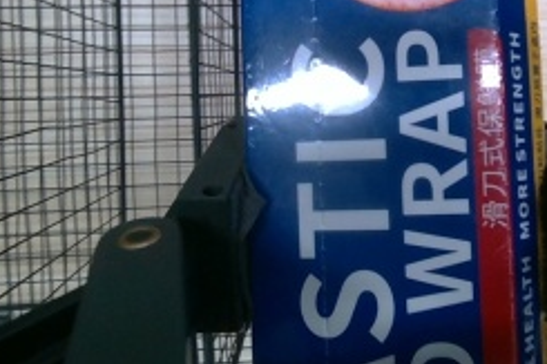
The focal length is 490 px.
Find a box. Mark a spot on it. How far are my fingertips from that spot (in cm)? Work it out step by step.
Where the fingertips would meet: at (378, 150), depth ≈ 11.4 cm
Box: at (391, 23), depth ≈ 7.8 cm
Ahead = object depth - fingertip depth = 7.8 - 11.4 = -3.6 cm
Right of the fingertips ≈ -0.1 cm
Down from the fingertips ≈ -2.3 cm
Straight-line distance = sqrt(ahead^2 + right^2 + down^2) = sqrt((-3.6)^2 + (-0.1)^2 + (-2.3)^2) = 4.3 cm
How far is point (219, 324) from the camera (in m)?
0.076
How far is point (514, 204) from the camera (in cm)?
7.6
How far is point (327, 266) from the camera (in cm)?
7.7
